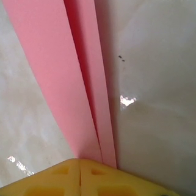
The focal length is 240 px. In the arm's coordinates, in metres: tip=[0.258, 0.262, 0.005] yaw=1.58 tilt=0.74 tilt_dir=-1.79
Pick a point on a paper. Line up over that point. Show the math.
Paper: at (51, 40)
Where the gripper would land: (83, 169)
Error right in the image ≈ -0.013 m
Error up in the image ≈ 0.049 m
Image right, in the arm's axes = (cos(yaw), sin(yaw)) = (cos(1.58), sin(1.58)) = (-0.009, 1.000)
Image up, in the arm's axes = (-sin(yaw), cos(yaw)) = (-1.000, -0.009)
Move = error right · image right + error up · image up = -0.013 · (-0.009, 1.000) + 0.049 · (-1.000, -0.009) = (-0.049, -0.013) m
Target = tip + move = (0.258, 0.262) + (-0.049, -0.013) = (0.209, 0.249) m
Length of the move = √((-0.049)² + (-0.013)²) = 0.051 m
Lined up before moving (within 0.02 m)? 0.051 ≥ 0.02, so no
